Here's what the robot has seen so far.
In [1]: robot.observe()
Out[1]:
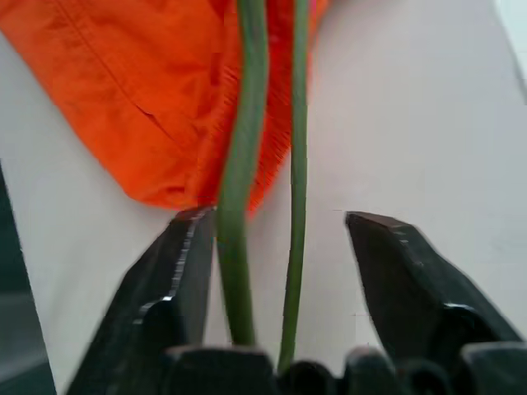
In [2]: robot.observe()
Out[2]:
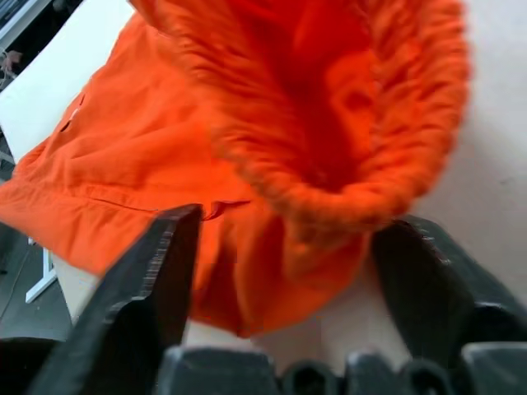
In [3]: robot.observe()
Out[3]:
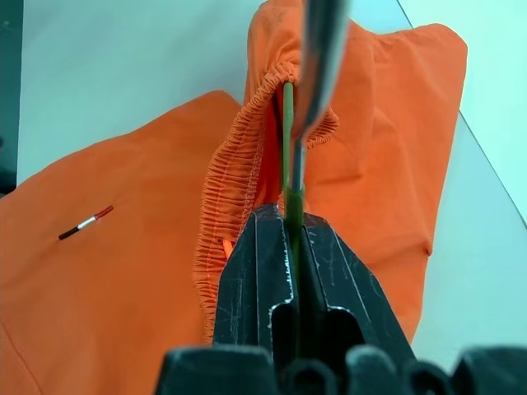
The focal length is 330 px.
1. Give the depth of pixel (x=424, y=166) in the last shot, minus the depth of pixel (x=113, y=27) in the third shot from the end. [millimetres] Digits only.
47
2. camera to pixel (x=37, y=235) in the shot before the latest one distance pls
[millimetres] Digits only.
190
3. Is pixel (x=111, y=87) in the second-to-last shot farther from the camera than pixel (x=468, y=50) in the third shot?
No
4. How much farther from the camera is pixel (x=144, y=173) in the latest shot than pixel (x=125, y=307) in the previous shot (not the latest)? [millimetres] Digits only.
188
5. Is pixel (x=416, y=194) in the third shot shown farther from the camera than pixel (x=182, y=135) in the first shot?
Yes
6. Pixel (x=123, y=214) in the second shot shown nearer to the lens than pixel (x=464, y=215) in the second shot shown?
No
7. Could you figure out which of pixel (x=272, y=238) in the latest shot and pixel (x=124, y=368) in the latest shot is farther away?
pixel (x=124, y=368) in the latest shot
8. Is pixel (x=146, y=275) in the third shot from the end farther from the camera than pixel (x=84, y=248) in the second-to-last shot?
No
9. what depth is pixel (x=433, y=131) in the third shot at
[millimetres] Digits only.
241
